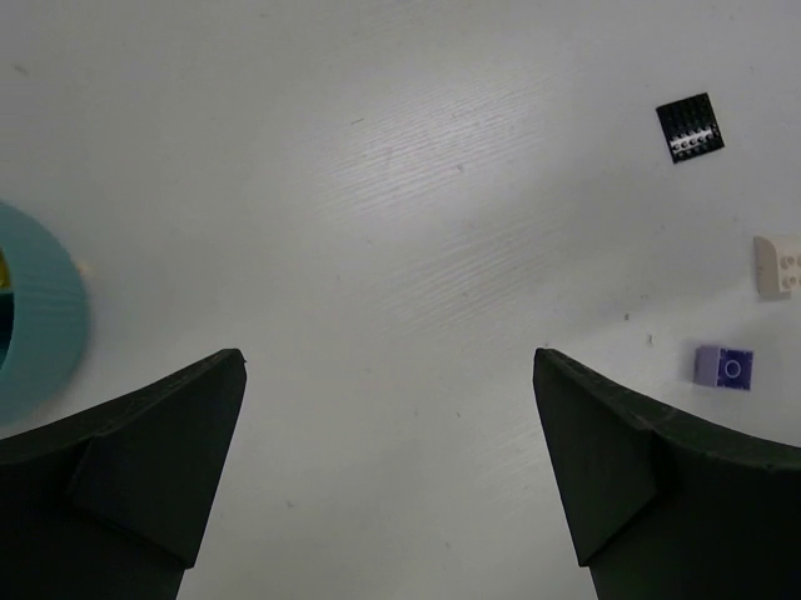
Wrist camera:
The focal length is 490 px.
The camera defines the axes x right, y down, z forward. What's the position of the black square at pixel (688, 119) relative to it in m?
Answer:
[0.232, -0.153, 0.395]
